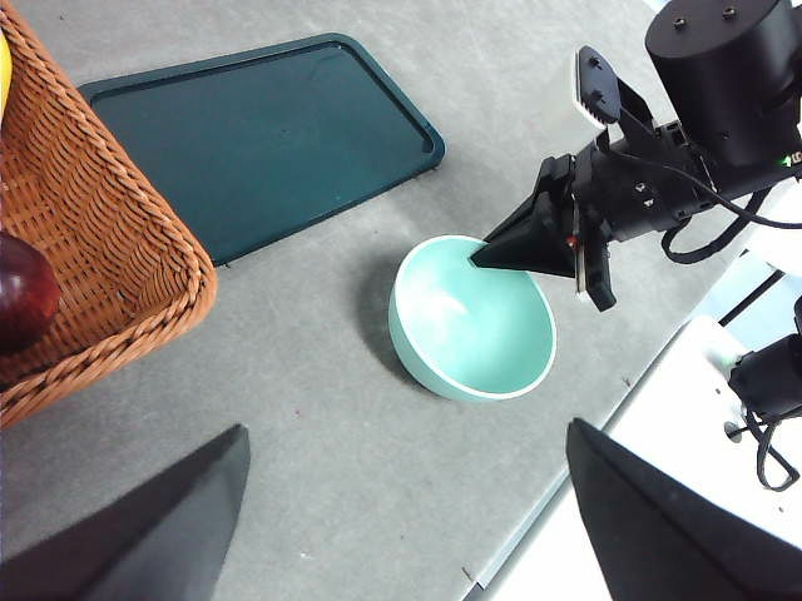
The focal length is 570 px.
Question: Going by the picture from the wrist, should the gripper shift up or shift down to point at the dark tray at [263, 138]?
A) up B) down
Answer: A

Question: Along the approach direction, how far must the gripper still advance to reach the dark tray at [263, 138]?
A) 18.7 centimeters B) 66.8 centimeters C) 35.3 centimeters
Answer: C

Question: The dark tray at [263, 138] right of the gripper?
A) Yes B) No
Answer: B

